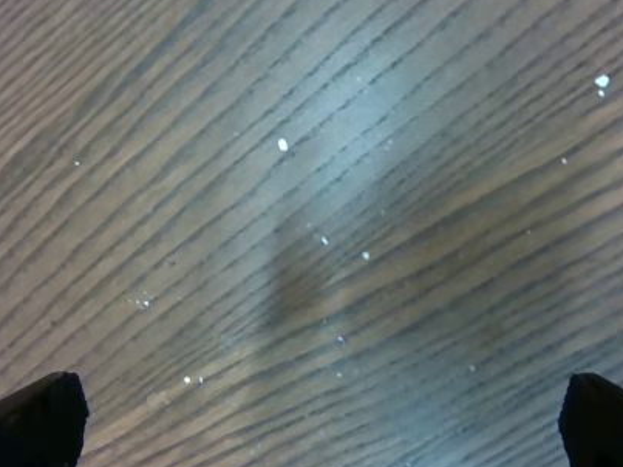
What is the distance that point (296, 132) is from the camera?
0.193 m

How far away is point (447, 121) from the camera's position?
0.600 feet

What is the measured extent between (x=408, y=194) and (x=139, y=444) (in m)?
0.159

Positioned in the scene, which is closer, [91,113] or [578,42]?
[578,42]

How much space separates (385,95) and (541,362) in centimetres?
11.6

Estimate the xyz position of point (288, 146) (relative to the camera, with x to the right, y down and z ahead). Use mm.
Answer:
(-9, -34, 195)

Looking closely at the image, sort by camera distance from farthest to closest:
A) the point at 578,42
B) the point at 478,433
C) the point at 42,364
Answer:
the point at 42,364 → the point at 478,433 → the point at 578,42

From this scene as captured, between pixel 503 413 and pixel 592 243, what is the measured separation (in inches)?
2.85

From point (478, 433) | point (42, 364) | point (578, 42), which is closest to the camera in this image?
point (578, 42)

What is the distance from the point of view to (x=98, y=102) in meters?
0.206

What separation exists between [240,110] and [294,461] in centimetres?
14.5

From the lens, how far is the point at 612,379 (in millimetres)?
184

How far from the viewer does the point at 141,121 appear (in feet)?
0.669

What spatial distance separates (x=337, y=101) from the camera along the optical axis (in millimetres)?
189

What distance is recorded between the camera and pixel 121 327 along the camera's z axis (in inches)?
8.53

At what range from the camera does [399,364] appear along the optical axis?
19.8 cm

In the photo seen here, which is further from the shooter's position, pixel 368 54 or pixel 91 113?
pixel 91 113

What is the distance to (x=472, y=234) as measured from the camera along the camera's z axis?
0.186 meters

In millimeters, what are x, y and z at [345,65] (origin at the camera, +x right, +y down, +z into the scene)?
(13, -63, 187)

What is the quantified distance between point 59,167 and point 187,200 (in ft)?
0.195

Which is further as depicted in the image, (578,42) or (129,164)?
(129,164)

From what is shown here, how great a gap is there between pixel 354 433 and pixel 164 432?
0.271 ft

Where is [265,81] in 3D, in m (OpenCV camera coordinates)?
(-0.018, -0.059, 0.193)
